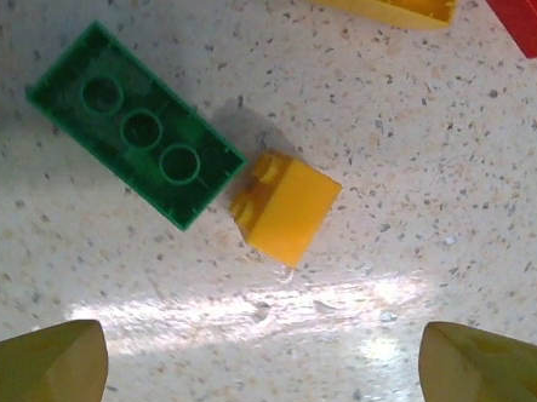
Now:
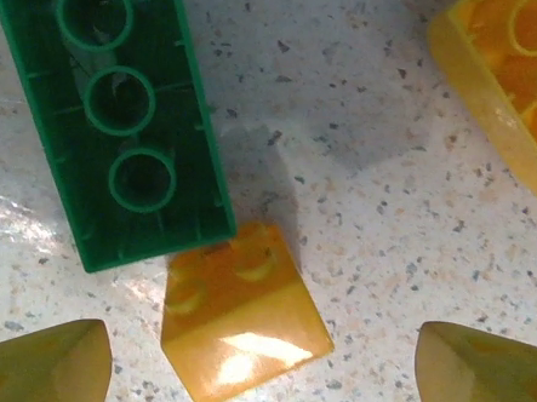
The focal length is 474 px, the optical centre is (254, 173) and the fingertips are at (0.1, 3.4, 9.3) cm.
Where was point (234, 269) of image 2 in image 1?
[259, 179]
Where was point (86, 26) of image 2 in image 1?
[100, 106]
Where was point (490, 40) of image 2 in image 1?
out of view
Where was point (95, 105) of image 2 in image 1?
[130, 140]
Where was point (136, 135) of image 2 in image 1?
[160, 142]
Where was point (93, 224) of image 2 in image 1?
[171, 206]
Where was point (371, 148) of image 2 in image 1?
[300, 69]
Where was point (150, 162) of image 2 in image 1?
[178, 152]
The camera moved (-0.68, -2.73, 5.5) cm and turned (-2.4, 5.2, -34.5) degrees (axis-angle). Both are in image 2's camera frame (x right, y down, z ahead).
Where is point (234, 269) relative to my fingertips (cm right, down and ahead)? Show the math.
Same point in image 1: (259, 179)
Lens distortion: small
Corrected for the turn = (259, 179) rotated by (2.4, -5.2, 34.5) degrees = (220, 149)
Shift in y = 149 - 269 = -120 px
Pixels from centre = 149 - 173 = -24 px
Depth = (focal length * move down - pixels from centre * move ahead) / shift = (474 * (-2.73) - (-24) * 5.5) / (-120) = (-1294.02 - (-132)) / (-120) = -1162.02 / (-120) = 9.7 cm
Right of the camera = (x - centre x) * depth / focal length = (234 - 254) * 9.7 / 474 = -0.4 cm
Down from the camera = (y - centre y) * depth / focal length = (269 - 173) * 9.7 / 474 = 2.0 cm
Offset = (right, down, depth) - fingertips = (-0.4, 2.0, 9.7) - (0.1, 3.4, 9.3) = (-0.5, -1.4, 0.4) cm
Between the fingers? maybe
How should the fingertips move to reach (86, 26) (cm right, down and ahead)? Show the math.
Same point in image 1: (100, 106)
Lens distortion: small
Corrected for the turn = (100, 106) rotated by (2.4, -5.2, 34.5) degrees = (126, -7)
Shift in x = 126 - 86 = 40 px
Pixels from centre = 126 - 254 = -128 px
Depth = (focal length * move right - pixels from centre * move ahead) / shift = (474 * (-0.68) - (-128) * 5.5) / 40 = (-322.32 - (-704)) / 40 = 381.68 / 40 = 9.5 cm
Right of the camera = (x - centre x) * depth / focal length = (86 - 254) * 9.5 / 474 = -3.4 cm
Down from the camera = (y - centre y) * depth / focal length = (26 - 173) * 9.5 / 474 = -2.9 cm
Offset = (right, down, depth) - fingertips = (-3.4, -2.9, 9.5) - (0.1, 3.4, 9.3) = (-3.5, -6.3, 0.2) cm
Between the fingers? no
